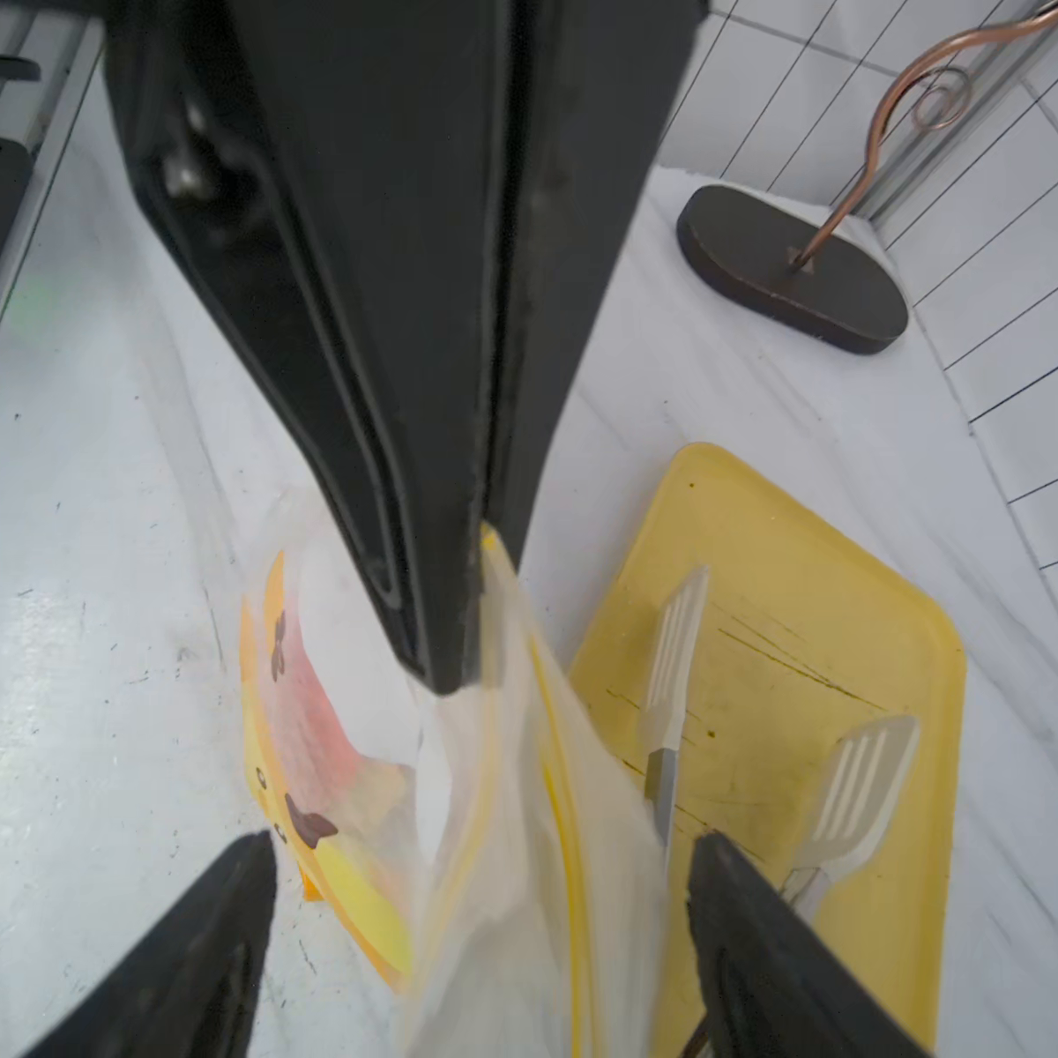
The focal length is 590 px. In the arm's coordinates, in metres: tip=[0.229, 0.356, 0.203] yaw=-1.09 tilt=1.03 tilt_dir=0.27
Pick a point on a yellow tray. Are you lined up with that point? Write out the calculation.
Yellow tray: pixel (830, 644)
Where the gripper would land, going straight down: (334, 888)
Gap right in the picture ≈ 0.281 m
Gap up in the picture ≈ 0.126 m
Picture right, in the arm's axes = (cos(yaw), sin(yaw)) = (cos(-1.09), sin(-1.09)) = (0.462, -0.887)
Picture up, in the arm's axes = (-sin(yaw), cos(yaw)) = (0.887, 0.462)
Move = gap right * picture right + gap up * picture up = 0.281 * (0.462, -0.887) + 0.126 * (0.887, 0.462) = (0.242, -0.191) m
Target = tip + move = (0.229, 0.356) + (0.242, -0.191) = (0.471, 0.165) m
Distance to move = sqrt(0.242^2 + (-0.191)^2) = 0.308 m
Lined up (within 0.02 m)? 0.308 >= 0.02, so no
